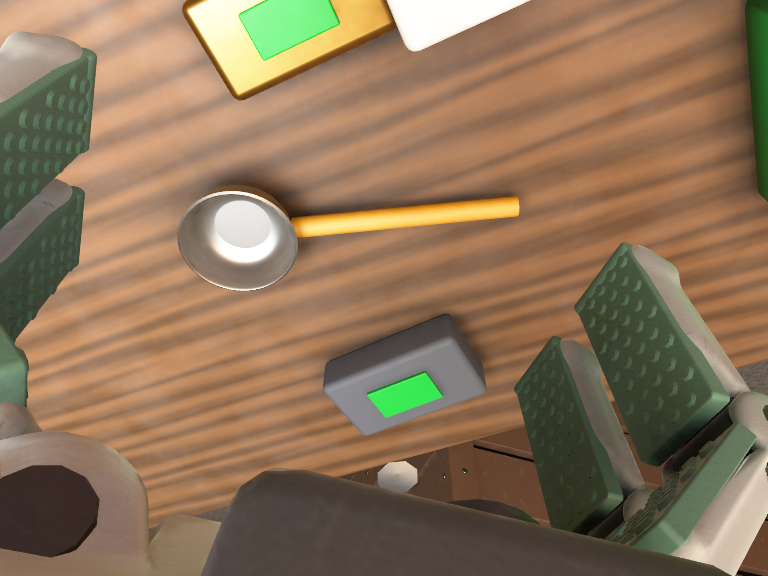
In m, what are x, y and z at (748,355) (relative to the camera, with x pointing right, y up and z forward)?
(0.261, -0.048, 0.428)

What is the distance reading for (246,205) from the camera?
0.344 m

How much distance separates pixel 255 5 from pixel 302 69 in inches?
1.35

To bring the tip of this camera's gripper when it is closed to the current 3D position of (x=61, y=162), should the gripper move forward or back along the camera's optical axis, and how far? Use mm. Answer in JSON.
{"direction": "back", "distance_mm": 28}

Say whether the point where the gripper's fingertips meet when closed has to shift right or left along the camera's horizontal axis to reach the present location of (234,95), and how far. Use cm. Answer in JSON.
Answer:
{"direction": "left", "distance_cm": 6.5}

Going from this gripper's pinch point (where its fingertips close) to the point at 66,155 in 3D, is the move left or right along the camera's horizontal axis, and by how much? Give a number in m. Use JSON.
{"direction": "left", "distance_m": 0.050}

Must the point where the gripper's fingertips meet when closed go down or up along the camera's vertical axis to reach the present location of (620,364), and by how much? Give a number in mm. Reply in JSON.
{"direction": "down", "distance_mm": 24}

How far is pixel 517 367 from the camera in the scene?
43.5 cm

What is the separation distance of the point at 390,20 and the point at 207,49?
0.087 metres

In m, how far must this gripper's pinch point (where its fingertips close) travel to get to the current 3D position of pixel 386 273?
0.248

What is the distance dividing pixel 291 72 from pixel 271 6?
3.1 centimetres

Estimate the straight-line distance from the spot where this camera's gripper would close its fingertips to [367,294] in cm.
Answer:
25.9

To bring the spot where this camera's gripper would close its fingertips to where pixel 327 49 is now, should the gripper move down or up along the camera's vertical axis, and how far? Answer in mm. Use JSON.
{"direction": "up", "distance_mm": 103}

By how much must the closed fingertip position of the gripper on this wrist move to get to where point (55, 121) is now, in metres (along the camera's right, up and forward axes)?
(-0.046, 0.019, -0.036)

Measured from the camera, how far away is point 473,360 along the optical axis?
406mm

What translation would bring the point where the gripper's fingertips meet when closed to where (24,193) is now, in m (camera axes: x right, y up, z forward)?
(-0.050, 0.007, -0.039)

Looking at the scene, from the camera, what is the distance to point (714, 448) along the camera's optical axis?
0.284 feet

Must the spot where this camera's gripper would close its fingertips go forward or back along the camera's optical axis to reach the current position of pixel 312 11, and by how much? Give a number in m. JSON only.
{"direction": "forward", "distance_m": 0.131}

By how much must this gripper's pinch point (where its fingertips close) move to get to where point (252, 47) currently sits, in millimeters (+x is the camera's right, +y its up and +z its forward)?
(-53, 104, 143)

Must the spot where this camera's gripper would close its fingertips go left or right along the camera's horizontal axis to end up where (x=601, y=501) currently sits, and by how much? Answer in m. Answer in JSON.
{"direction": "right", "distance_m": 0.051}
